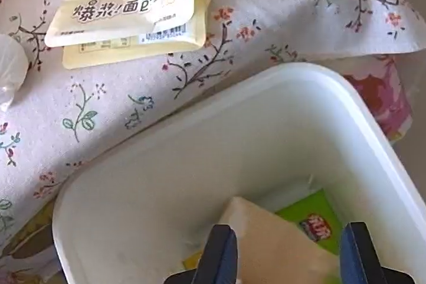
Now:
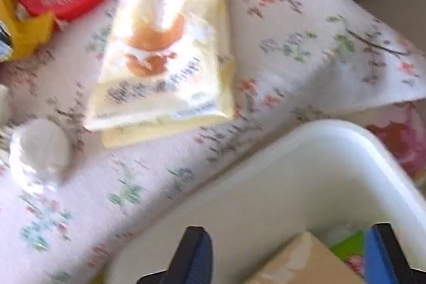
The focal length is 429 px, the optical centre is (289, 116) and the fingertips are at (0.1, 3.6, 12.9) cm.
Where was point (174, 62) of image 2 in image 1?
out of view
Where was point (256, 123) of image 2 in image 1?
[228, 55]
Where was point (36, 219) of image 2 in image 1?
out of view
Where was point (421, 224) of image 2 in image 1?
[396, 189]
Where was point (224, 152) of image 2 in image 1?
[190, 82]
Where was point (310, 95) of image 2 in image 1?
[288, 32]
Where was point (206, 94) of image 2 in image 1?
[178, 16]
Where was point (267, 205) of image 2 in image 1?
[230, 149]
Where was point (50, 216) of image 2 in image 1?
out of view
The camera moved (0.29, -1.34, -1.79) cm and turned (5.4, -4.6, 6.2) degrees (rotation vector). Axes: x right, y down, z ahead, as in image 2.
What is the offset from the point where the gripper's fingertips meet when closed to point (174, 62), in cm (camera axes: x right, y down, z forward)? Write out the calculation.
Match in image 1: out of view, so can't triangulate
Depth ≈ 26.2 cm
Right of the camera ≈ -7.3 cm
Down from the camera ≈ -3.4 cm
Offset = (right, down, depth) − fingertips = (-7.3, -3.4, 26.2) − (0.1, 3.6, 12.9) = (-7.4, -7.0, 13.3) cm
Between the fingers? no
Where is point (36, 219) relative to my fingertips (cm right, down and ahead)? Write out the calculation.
Match in image 1: out of view, so can't triangulate
Depth ≈ 25.2 cm
Right of the camera ≈ -17.4 cm
Down from the camera ≈ 7.1 cm
Offset = (right, down, depth) − fingertips = (-17.4, 7.1, 25.2) − (0.1, 3.6, 12.9) = (-17.5, 3.5, 12.3) cm
Between the fingers? no
